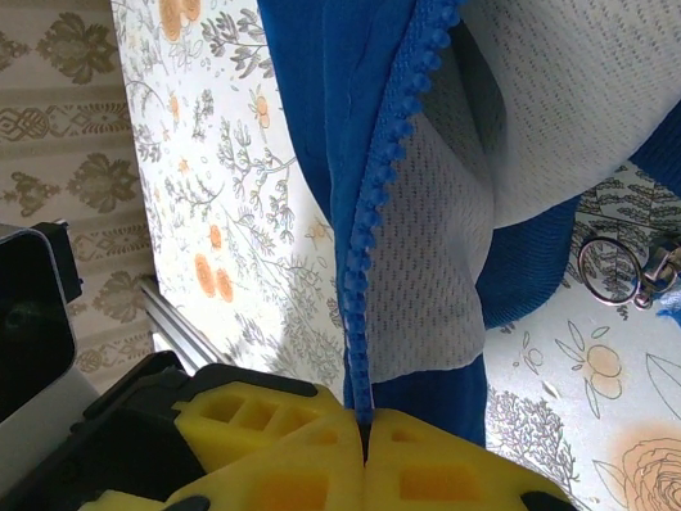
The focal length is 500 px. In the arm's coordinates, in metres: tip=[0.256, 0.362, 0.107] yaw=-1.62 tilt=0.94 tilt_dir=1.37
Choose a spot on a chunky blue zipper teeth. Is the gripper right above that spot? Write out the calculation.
Chunky blue zipper teeth: pixel (436, 14)
Spot straight below the gripper: (447, 394)
Offset right in the picture ≈ 0.013 m, after correcting for the viewing angle (in raw pixels, the point is left of the landing spot)
Offset up in the picture ≈ 0.071 m
Picture right, in the arm's axes = (cos(yaw), sin(yaw)) = (cos(-1.62), sin(-1.62)) = (-0.049, -0.999)
Picture up, in the arm's axes = (-sin(yaw), cos(yaw)) = (0.999, -0.049)
Move = offset right × picture right + offset up × picture up = 0.013 × (-0.049, -0.999) + 0.071 × (0.999, -0.049) = (0.070, -0.016) m
Goal = tip + move = (0.256, 0.362) + (0.070, -0.016) = (0.326, 0.346) m
Distance to move = √(0.070² + (-0.016)²) = 0.072 m
Lined up (within 0.02 m)? 0.072 ≥ 0.02, so no
